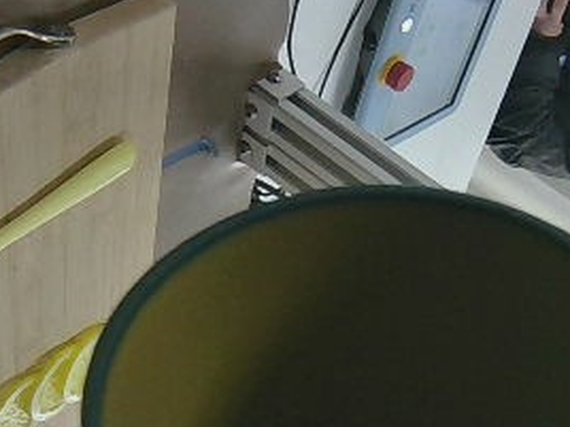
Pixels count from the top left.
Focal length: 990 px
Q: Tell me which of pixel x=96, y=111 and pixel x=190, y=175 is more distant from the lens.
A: pixel x=190, y=175
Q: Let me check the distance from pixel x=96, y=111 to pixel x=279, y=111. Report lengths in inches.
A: 5.9
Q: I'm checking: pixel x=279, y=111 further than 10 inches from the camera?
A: yep
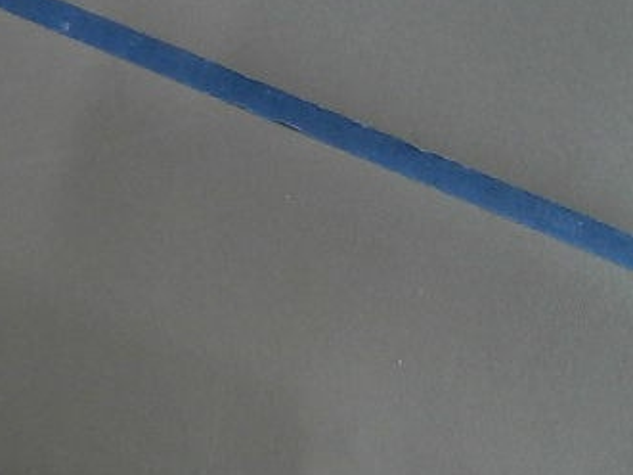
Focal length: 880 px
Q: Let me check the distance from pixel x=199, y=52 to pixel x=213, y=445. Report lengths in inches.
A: 4.8
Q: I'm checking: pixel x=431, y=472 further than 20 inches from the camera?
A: nope
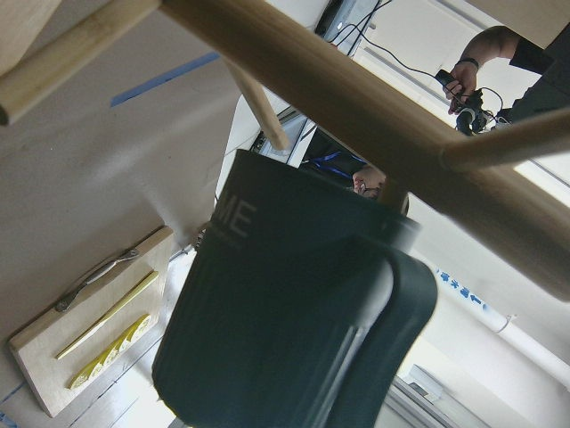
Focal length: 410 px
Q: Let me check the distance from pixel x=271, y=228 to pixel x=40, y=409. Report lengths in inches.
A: 28.9
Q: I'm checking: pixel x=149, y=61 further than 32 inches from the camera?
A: nope
